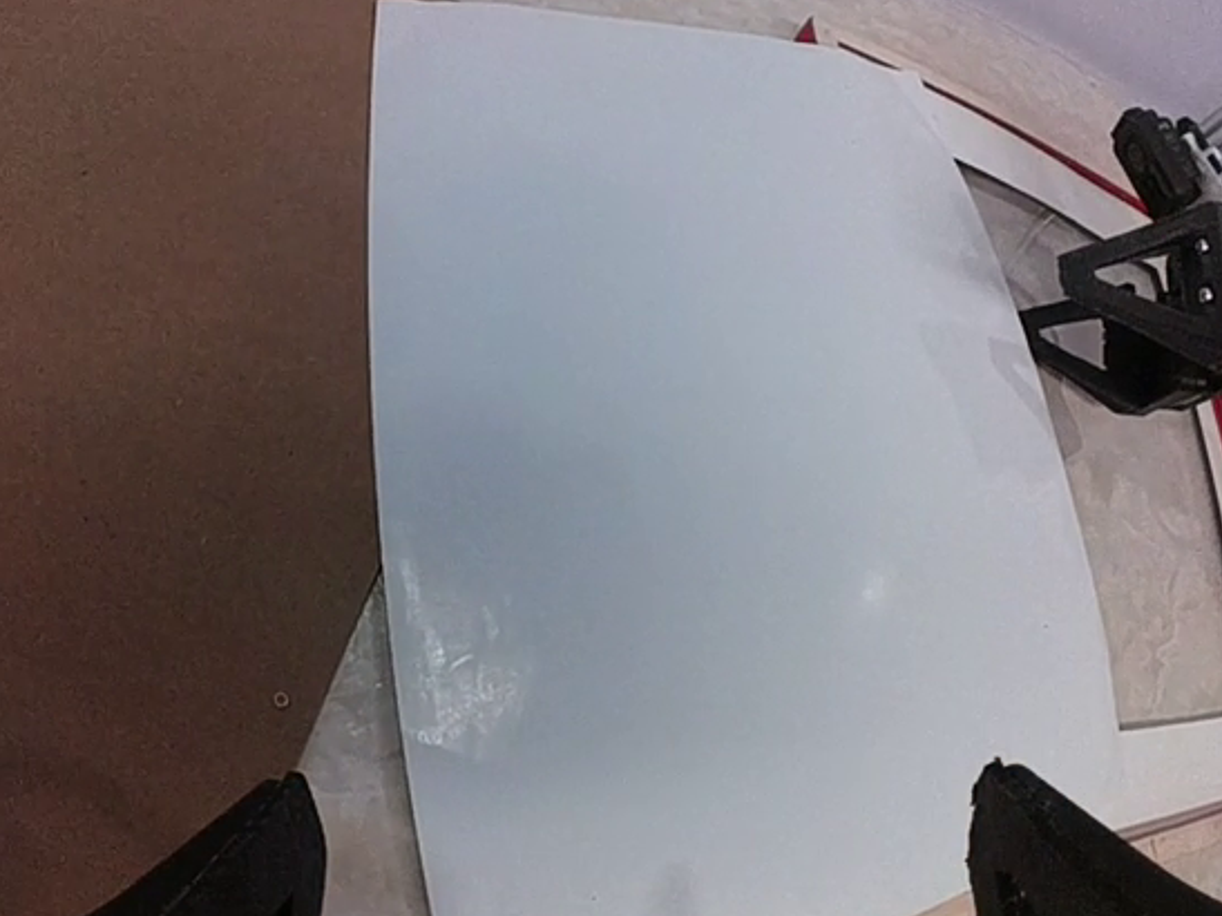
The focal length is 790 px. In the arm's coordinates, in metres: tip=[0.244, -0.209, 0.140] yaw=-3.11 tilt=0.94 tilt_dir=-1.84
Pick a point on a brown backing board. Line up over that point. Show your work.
Brown backing board: at (146, 514)
Spot straight below the gripper: (469, 795)
Gap right in the picture ~ -0.102 m
Gap up in the picture ~ 0.071 m
Picture right, in the arm's axes = (cos(yaw), sin(yaw)) = (cos(-3.11), sin(-3.11)) = (-1.000, -0.032)
Picture up, in the arm's axes = (-sin(yaw), cos(yaw)) = (0.032, -1.000)
Move = gap right * picture right + gap up * picture up = -0.102 * (-1.000, -0.032) + 0.071 * (0.032, -1.000) = (0.104, -0.068) m
Target = tip + move = (0.244, -0.209) + (0.104, -0.068) = (0.348, -0.277) m
Length of the move = sqrt(0.104**2 + (-0.068)**2) = 0.124 m
Lined up to begin with (within 0.02 m)? 0.124 >= 0.02, so no
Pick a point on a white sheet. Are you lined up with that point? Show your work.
White sheet: at (731, 541)
Spot straight below the gripper: (469, 795)
Gap right in the picture ~ 0.087 m
Gap up in the picture ~ 0.085 m
Picture right, in the arm's axes = (cos(yaw), sin(yaw)) = (cos(-3.11), sin(-3.11)) = (-1.000, -0.032)
Picture up, in the arm's axes = (-sin(yaw), cos(yaw)) = (0.032, -1.000)
Move = gap right * picture right + gap up * picture up = 0.087 * (-1.000, -0.032) + 0.085 * (0.032, -1.000) = (-0.084, -0.088) m
Target = tip + move = (0.244, -0.209) + (-0.084, -0.088) = (0.160, -0.297) m
Length of the move = sqrt((-0.084)**2 + (-0.088)**2) = 0.122 m
Lined up (within 0.02 m)? 0.122 >= 0.02, so no
